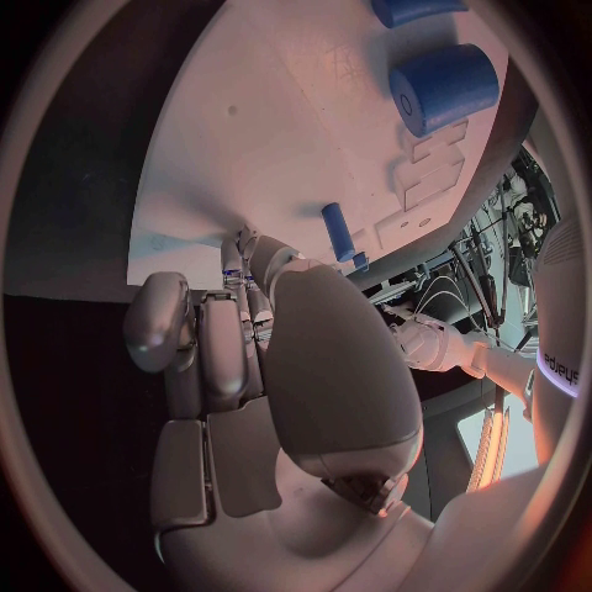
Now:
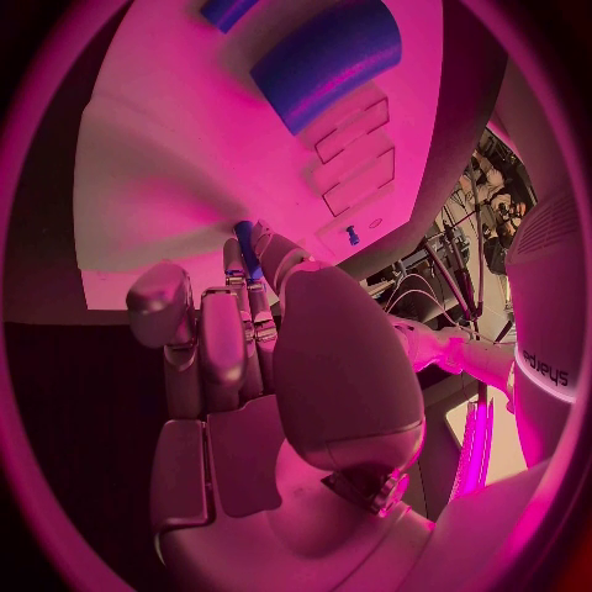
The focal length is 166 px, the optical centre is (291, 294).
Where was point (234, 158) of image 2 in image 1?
[344, 138]
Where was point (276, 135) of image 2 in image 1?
[383, 127]
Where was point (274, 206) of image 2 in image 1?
[355, 193]
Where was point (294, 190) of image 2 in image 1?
[376, 181]
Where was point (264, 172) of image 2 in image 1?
[361, 158]
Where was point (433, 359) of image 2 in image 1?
[458, 361]
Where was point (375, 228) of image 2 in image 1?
[422, 227]
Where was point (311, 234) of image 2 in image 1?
[372, 226]
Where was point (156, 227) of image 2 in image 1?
[239, 192]
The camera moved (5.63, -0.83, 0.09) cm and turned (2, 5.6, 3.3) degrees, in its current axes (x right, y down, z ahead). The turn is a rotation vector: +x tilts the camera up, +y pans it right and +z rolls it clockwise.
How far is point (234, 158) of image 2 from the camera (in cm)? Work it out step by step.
In image 1: (344, 138)
Lens distortion: too large to triangulate
Depth by eye ≈ 8.9 cm
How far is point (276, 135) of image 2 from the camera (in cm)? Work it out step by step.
In image 1: (383, 127)
Lens distortion: too large to triangulate
Depth by eye ≈ 8.6 cm
